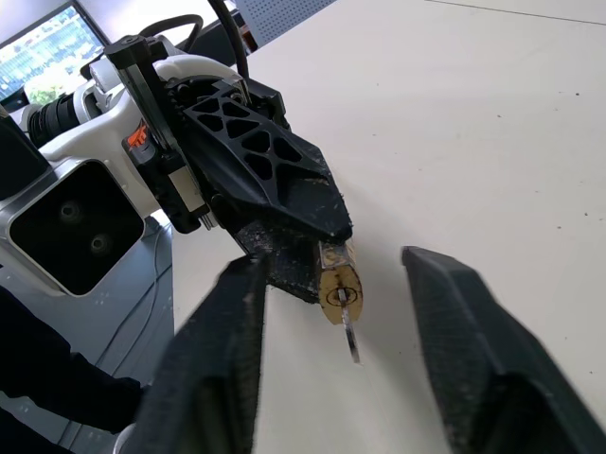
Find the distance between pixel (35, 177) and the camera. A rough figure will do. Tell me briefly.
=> Roughly 139mm from the viewpoint.
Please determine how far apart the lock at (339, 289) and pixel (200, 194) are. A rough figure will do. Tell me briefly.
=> Straight line: 84mm.
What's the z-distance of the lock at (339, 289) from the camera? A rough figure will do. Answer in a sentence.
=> It's roughly 96mm from the lens.
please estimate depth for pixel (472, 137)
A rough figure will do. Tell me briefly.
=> About 267mm.
